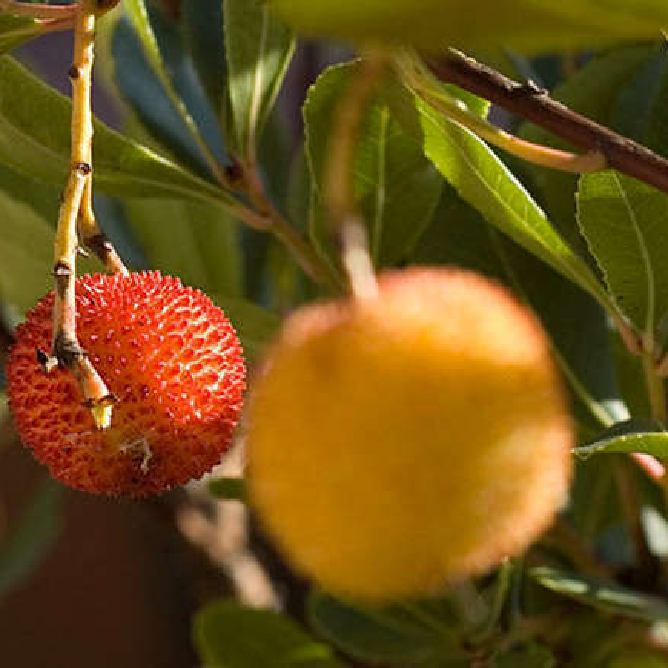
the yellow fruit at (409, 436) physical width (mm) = 21
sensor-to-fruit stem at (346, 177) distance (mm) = 141
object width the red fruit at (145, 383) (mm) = 19
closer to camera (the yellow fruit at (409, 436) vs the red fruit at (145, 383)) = yellow fruit
